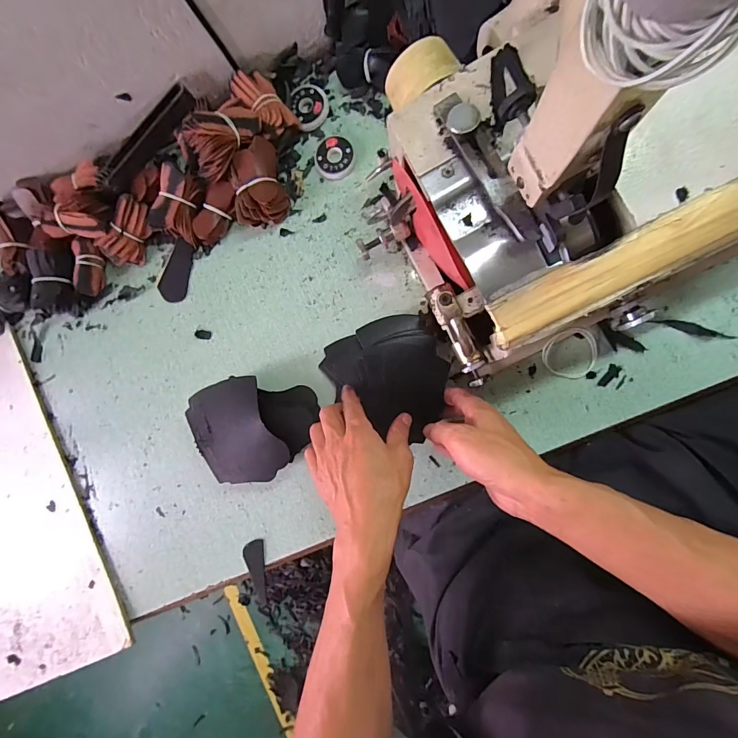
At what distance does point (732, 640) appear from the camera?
244 mm

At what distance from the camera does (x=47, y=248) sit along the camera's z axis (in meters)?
0.46

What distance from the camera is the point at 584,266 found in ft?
0.95

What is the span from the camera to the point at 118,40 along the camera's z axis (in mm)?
366

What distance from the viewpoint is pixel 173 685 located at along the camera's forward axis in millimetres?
1250

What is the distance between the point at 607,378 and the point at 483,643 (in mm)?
293

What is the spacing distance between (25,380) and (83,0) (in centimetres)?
42.6

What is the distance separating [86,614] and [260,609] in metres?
0.87

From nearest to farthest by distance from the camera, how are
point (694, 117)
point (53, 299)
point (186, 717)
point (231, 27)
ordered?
point (694, 117)
point (231, 27)
point (53, 299)
point (186, 717)

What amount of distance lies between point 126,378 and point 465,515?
17.92 inches

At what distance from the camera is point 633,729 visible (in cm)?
19.3

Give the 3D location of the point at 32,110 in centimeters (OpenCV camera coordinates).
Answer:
(-33.7, -25.9, 38.3)

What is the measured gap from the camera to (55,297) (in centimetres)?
47.0

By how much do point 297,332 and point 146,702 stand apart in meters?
1.54

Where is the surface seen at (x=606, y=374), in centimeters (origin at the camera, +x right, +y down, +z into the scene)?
(25.8, 0.6, 41.5)

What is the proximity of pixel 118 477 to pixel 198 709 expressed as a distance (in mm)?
1228

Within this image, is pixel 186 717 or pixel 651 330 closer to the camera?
pixel 651 330

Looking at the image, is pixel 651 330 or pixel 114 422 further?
pixel 114 422

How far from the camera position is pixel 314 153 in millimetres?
459

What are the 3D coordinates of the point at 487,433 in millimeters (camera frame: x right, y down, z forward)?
(97, 53, 313)

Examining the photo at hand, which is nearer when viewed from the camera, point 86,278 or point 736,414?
point 736,414

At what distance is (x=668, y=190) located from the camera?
0.28 metres

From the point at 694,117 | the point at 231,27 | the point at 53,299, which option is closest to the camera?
the point at 694,117
